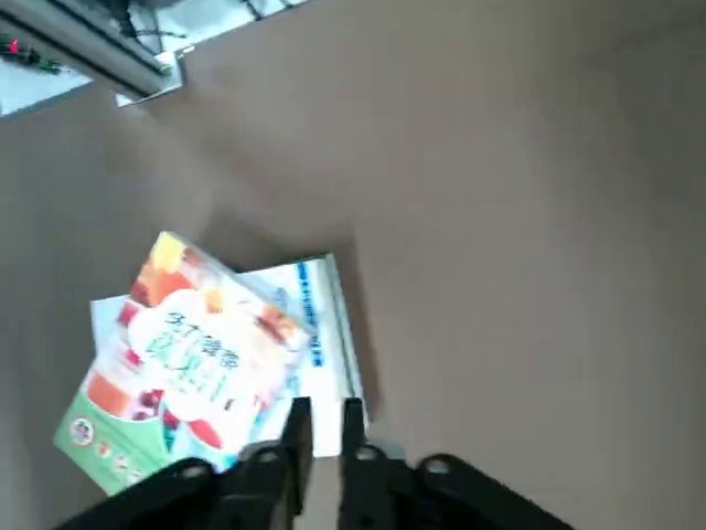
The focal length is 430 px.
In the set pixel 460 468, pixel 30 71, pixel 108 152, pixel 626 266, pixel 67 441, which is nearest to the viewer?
pixel 460 468

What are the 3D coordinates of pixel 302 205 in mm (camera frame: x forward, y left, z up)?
(422, 51, 60)

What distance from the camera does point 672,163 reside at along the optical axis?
0.356 meters

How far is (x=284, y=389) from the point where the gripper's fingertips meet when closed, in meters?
0.223

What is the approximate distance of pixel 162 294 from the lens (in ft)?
1.298

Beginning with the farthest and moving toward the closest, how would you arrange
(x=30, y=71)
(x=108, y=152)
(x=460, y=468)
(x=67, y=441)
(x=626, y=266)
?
1. (x=30, y=71)
2. (x=108, y=152)
3. (x=67, y=441)
4. (x=626, y=266)
5. (x=460, y=468)

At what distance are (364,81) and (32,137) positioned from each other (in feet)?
1.278

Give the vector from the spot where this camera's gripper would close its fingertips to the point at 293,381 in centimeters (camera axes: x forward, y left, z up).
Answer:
(21.1, 4.3, -4.4)

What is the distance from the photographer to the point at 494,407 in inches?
15.10

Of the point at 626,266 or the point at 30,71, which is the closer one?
the point at 626,266

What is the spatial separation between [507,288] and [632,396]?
13.6 centimetres

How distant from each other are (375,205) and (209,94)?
214 millimetres

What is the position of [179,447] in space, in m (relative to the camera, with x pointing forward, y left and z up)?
(0.386, 0.159, -0.164)

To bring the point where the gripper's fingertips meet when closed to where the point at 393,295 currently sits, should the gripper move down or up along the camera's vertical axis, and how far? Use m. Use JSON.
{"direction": "up", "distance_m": 0.028}

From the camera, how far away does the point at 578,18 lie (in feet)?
1.218

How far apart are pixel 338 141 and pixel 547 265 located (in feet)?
0.739

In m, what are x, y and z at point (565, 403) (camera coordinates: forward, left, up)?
(0.371, -0.185, -0.120)

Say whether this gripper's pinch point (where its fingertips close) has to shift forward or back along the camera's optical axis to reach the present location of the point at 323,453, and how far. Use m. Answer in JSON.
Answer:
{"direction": "forward", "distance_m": 0.204}

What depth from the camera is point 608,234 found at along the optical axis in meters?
0.365

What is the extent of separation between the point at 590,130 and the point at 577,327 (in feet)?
0.562

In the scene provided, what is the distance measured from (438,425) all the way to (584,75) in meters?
0.338

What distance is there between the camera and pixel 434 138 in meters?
0.396

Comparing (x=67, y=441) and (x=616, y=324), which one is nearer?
(x=616, y=324)

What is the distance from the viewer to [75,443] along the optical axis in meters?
0.414

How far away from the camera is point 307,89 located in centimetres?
42.2

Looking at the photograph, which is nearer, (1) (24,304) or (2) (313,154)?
(2) (313,154)

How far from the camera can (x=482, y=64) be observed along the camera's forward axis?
0.388 meters
